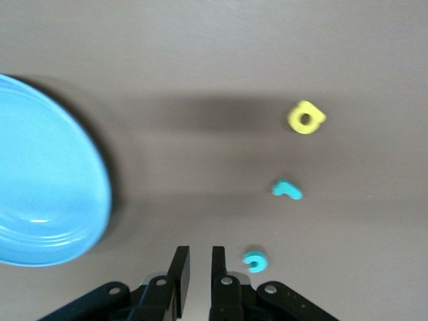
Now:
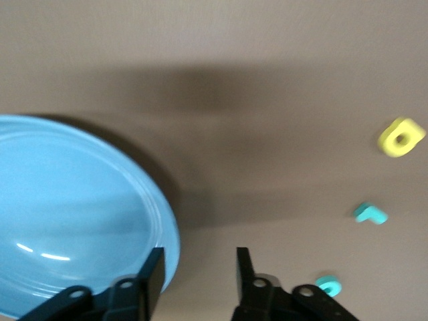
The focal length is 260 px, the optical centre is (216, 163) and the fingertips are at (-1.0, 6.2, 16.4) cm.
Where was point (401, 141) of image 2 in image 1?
[306, 121]
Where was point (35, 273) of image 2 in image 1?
out of view
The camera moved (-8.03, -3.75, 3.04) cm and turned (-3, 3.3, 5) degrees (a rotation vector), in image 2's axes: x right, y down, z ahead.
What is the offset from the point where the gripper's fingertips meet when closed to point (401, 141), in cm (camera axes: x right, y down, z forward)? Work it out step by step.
Same point in image 1: (306, 121)
Lens distortion: small
Without the rotation = (306, 121) rotated by (3, -3.3, -5) degrees = (286, 101)
Parallax in x = 286 - 401 = -115 px
Pixels from centre = 286 - 216 = 70 px
Depth = (focal length · move right - pixels from centre · move ahead) / parallax = (260 · (-8.03) - 70 · 3.04) / (-115) = (-2087.8 - 212.8) / (-115) = -2300.6 / (-115) = 20.0 cm
Right of the camera ≈ 14.4 cm
Down from the camera ≈ -1.7 cm
From the fingertips = (right, down, depth) - fingertips = (14.4, -1.7, 20.0) - (-1.0, 6.2, 16.4) = (15.4, -7.9, 3.6) cm
Between the fingers? no
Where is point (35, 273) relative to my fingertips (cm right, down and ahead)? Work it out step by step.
Same point in image 1: out of view, so can't triangulate
Estimated depth ≈ 23.4 cm
Right of the camera = (x - centre x) · depth / focal length = (35 - 216) · 23.4 / 260 = -16.3 cm
Down from the camera = (y - centre y) · depth / focal length = (273 - 163) · 23.4 / 260 = 9.9 cm
From the fingertips = (right, down, depth) - fingertips = (-16.3, 9.9, 23.4) - (-1.0, 6.2, 16.4) = (-15.3, 3.7, 7.0) cm
Between the fingers? no
